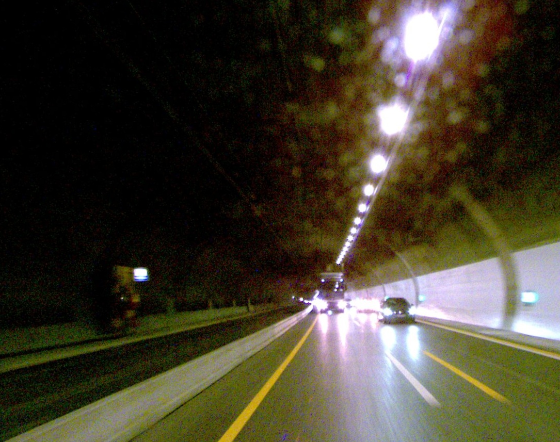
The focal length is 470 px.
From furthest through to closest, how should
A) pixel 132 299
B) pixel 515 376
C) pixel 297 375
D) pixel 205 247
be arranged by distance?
1. pixel 205 247
2. pixel 132 299
3. pixel 297 375
4. pixel 515 376

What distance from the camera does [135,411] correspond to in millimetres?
5354

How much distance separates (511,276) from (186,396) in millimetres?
14624

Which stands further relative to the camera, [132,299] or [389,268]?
[389,268]

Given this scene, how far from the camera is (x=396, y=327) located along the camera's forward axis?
74.7ft

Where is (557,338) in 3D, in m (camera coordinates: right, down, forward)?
(8.49, 3.50, 13.08)

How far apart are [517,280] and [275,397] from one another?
12864mm

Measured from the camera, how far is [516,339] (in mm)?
14371

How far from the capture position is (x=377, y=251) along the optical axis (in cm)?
4515

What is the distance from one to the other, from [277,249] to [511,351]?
138ft

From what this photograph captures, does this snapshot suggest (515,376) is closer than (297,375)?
Yes

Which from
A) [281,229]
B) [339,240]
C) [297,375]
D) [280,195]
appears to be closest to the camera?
[297,375]

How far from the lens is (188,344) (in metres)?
17.9

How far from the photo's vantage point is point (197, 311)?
1331 inches

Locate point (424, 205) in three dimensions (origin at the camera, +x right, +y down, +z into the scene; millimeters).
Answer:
(7086, -767, 22569)

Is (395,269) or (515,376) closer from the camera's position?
(515,376)

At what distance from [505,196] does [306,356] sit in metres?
8.35

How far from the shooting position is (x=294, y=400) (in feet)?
23.9

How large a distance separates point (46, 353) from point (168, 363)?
17.1ft

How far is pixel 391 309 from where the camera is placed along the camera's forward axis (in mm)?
26714

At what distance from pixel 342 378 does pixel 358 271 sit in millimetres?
64719

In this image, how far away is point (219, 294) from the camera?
135 feet

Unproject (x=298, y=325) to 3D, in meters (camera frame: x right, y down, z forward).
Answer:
(1.11, 6.03, 26.65)
